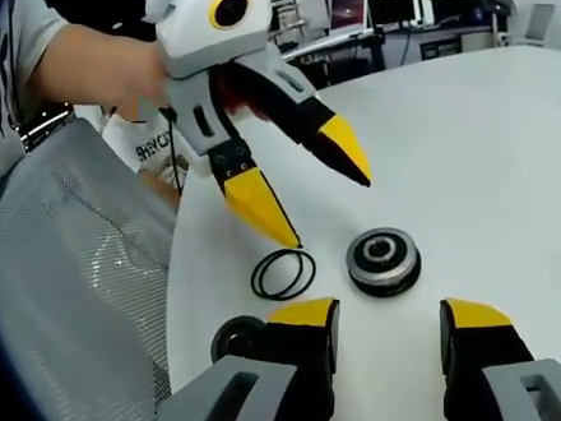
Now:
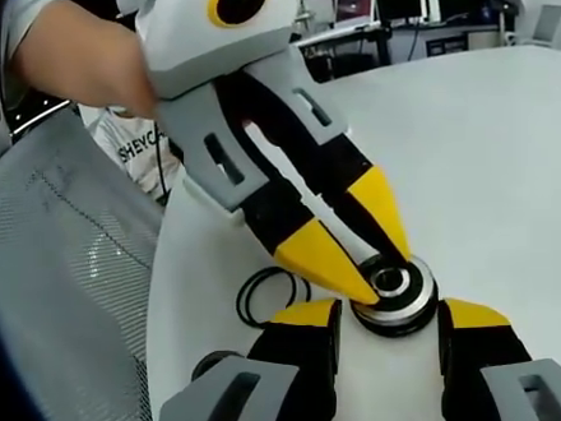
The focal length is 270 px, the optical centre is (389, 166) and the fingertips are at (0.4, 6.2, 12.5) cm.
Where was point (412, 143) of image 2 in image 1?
[404, 141]
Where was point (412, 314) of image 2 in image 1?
[399, 274]
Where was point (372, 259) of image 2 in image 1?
[365, 234]
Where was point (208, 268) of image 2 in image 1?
[224, 253]
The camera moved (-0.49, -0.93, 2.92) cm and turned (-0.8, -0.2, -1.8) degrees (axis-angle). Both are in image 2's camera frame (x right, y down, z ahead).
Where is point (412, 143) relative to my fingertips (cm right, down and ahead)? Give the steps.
Match in image 1: (404, 141)
Lens distortion: small
Corrected for the turn = (404, 141) rotated by (0.8, 0.2, 1.8) degrees = (406, 138)
Parallax in x = 406 - 412 = -6 px, too small to triangulate
Depth by eye ≈ 27.7 cm
Right of the camera = (x - centre x) · depth / focal length = (412 - 389) · 27.7 / 270 = 2.4 cm
Down from the camera = (y - centre y) · depth / focal length = (143 - 166) · 27.7 / 270 = -2.4 cm
From the fingertips = (right, down, depth) - fingertips = (2.4, -2.4, 27.7) - (0.4, 6.2, 12.5) = (2.0, -8.6, 15.2) cm
Between the fingers? no
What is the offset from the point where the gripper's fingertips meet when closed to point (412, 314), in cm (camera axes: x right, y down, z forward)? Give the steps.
Match in image 1: (399, 274)
Lens distortion: too large to triangulate
Depth by eye ≈ 10.7 cm
Right of the camera ≈ 1.0 cm
Down from the camera ≈ 6.6 cm
From the fingertips = (right, down, depth) - fingertips = (1.0, 6.6, 10.7) - (0.4, 6.2, 12.5) = (0.6, 0.4, -1.8) cm
Between the fingers? yes
